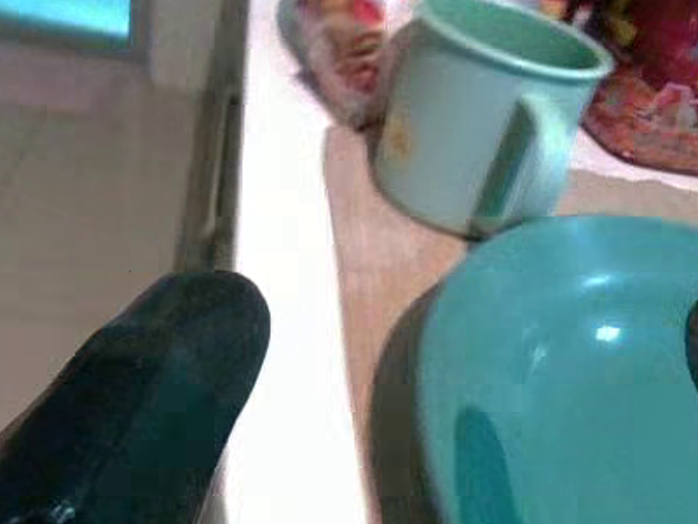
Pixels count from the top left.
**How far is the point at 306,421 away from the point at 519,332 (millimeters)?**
68 mm.

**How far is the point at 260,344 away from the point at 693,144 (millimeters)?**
362 mm.

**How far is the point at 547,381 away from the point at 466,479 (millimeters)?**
67 mm.

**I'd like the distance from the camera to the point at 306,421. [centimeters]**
19.4 cm.

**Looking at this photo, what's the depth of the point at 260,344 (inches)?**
4.0 in.

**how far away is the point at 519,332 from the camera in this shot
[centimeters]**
20.9 cm.

